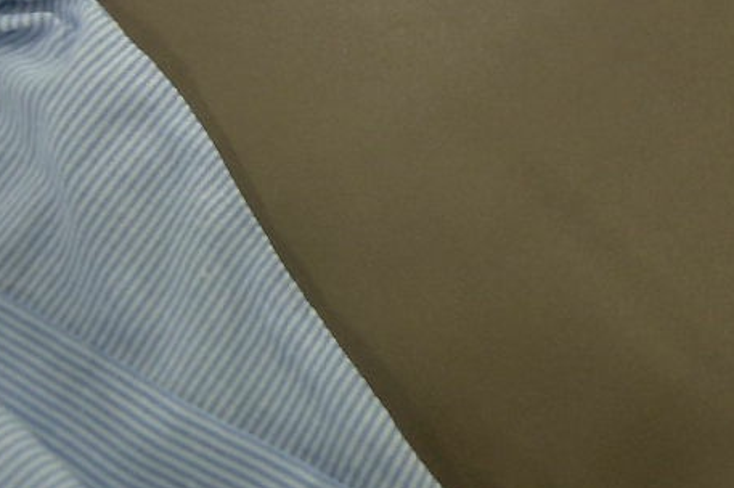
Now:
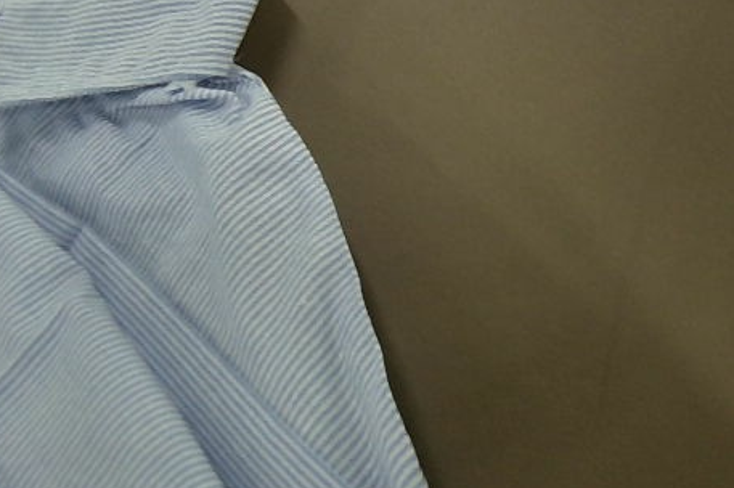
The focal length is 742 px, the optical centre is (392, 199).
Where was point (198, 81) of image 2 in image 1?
moved
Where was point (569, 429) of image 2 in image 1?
out of view
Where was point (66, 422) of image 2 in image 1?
out of view
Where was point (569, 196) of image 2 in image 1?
out of view
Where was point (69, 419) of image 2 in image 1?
out of view
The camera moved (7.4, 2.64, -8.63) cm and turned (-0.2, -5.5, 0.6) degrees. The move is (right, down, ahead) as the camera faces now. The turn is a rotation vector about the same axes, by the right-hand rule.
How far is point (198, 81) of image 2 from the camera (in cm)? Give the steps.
In image 1: it moved, so can't triangulate
Depth ≈ 24.5 cm
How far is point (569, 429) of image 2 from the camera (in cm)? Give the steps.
In image 1: out of view, so can't triangulate
Depth ≈ 21.5 cm
